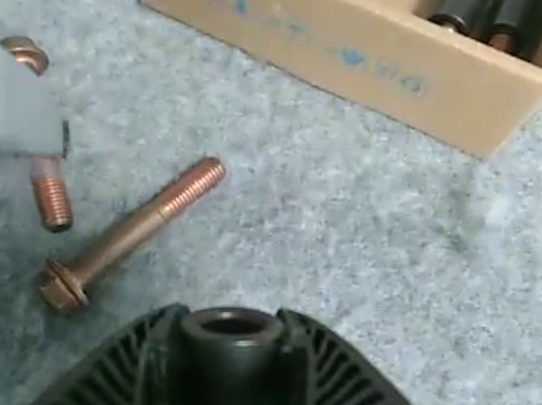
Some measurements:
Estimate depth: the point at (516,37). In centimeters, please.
25.9 centimeters
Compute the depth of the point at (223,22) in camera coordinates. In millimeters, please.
252 millimeters
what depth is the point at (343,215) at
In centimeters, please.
23.4 centimeters
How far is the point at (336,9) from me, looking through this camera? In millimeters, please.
218 millimeters
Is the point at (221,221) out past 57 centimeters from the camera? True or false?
false
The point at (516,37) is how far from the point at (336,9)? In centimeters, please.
8.6 centimeters
